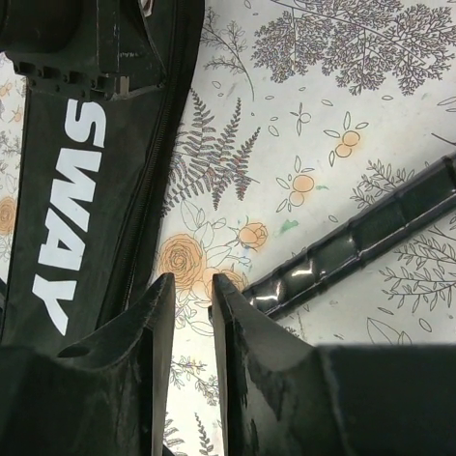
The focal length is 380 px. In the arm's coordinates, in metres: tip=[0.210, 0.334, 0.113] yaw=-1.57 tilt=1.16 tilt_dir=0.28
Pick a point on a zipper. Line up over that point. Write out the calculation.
Zipper: at (121, 280)
Where the gripper would land: (263, 293)
Offset right in the picture ≈ -0.113 m
Offset up in the picture ≈ 0.014 m
Picture right, in the arm's axes = (cos(yaw), sin(yaw)) = (cos(-1.57), sin(-1.57)) = (0.001, -1.000)
Picture up, in the arm's axes = (-sin(yaw), cos(yaw)) = (1.000, 0.001)
Move = offset right * picture right + offset up * picture up = -0.113 * (0.001, -1.000) + 0.014 * (1.000, 0.001) = (0.014, 0.113) m
New position = tip + move = (0.210, 0.334) + (0.014, 0.113) = (0.224, 0.447) m
Distance to move = sqrt(0.014^2 + 0.113^2) = 0.114 m
Lined up before moving (within 0.02 m)? 0.114 >= 0.02, so no
